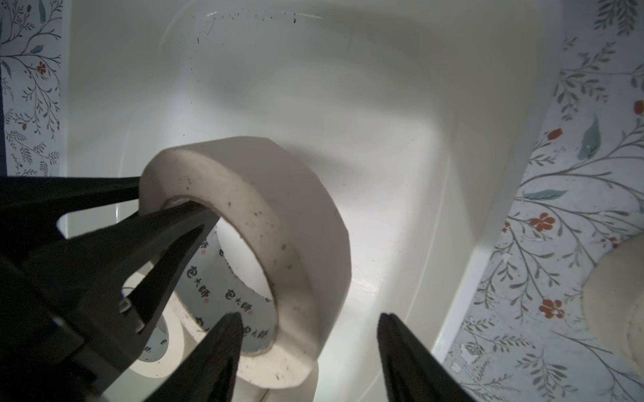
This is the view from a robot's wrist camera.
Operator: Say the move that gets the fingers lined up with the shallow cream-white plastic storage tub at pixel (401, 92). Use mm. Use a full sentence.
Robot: Lining up the fingers on the shallow cream-white plastic storage tub at pixel (401, 92) means moving them 77 mm to the right and 76 mm up.
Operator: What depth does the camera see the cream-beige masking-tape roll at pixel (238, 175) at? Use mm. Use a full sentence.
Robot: The cream-beige masking-tape roll at pixel (238, 175) appears at a camera distance of 90 mm.
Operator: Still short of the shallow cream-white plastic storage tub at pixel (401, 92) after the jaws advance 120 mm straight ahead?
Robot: Yes
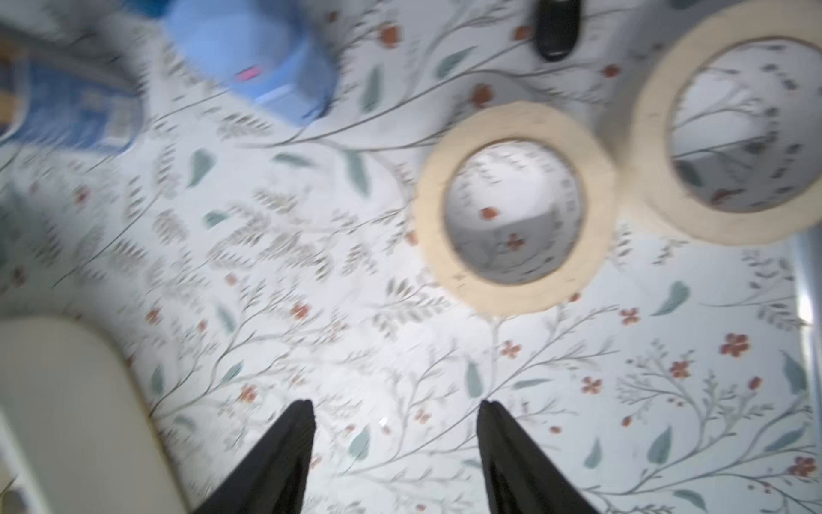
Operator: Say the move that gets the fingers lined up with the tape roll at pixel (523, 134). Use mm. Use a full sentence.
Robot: Lining up the fingers on the tape roll at pixel (523, 134) means moving them 69 mm to the right and 71 mm up.
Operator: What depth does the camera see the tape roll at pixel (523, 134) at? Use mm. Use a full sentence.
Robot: The tape roll at pixel (523, 134) appears at a camera distance of 162 mm.
